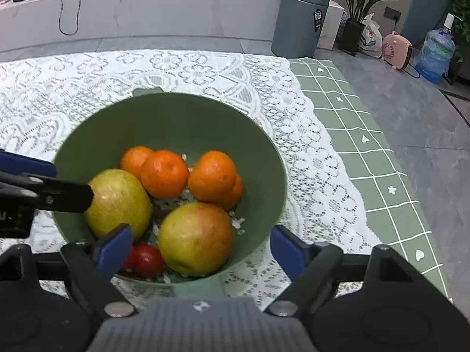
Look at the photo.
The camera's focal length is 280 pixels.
### Which side edge of the image is the orange at (163, 178) close to, right or left?
[A] left [B] right
A

### Pulling the orange at (163, 178) toward the side edge of the photo it's farthest from: left or right?
[A] left [B] right
B

